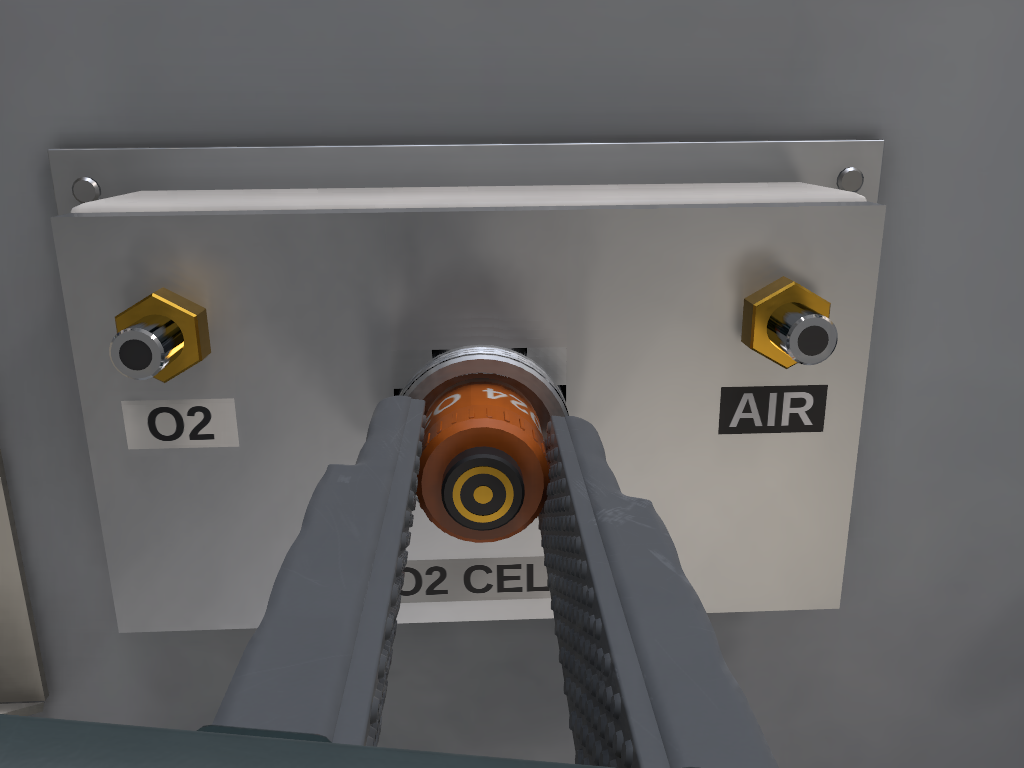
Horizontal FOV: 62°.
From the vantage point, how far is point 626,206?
8.40 inches

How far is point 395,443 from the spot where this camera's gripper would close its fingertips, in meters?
0.040

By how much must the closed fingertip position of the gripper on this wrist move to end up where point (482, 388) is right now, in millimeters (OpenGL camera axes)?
(0, 16, 1)

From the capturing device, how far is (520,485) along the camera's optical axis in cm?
18.5

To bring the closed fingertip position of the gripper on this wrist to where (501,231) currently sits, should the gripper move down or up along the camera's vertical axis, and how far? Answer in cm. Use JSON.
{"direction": "up", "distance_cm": 5.4}

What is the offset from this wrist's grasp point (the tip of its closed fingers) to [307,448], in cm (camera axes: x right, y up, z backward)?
(-4.6, 0.0, -1.4)

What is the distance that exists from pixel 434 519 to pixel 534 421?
0.108 feet

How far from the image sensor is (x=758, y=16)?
0.834 ft

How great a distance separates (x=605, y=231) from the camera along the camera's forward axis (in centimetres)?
20.9

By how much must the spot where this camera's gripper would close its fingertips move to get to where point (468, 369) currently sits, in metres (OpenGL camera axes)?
(-0.003, 0.020, -0.001)

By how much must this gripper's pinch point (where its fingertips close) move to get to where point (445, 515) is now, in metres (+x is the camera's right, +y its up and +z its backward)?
(-0.008, -0.013, 0.016)

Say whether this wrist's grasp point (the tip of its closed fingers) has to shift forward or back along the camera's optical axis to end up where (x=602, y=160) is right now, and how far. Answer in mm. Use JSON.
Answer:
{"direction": "forward", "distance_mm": 52}

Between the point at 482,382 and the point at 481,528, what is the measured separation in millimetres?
40

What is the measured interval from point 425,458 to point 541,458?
0.025 metres

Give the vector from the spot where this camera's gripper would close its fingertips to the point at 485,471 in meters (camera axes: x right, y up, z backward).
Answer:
(0.002, -0.002, 0.025)

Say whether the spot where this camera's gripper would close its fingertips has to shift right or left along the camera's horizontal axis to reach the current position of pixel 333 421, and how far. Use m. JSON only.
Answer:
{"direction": "left", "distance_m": 0.038}

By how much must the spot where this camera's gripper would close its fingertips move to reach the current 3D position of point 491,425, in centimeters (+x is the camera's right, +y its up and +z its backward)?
(0.3, 0.8, 2.1)

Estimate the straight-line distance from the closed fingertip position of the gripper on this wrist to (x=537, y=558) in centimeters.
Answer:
4.3

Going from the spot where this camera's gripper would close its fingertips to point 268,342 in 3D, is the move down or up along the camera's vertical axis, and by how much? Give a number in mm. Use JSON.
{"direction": "up", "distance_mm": 27}

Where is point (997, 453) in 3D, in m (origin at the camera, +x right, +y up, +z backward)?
(0.169, -0.024, -0.299)
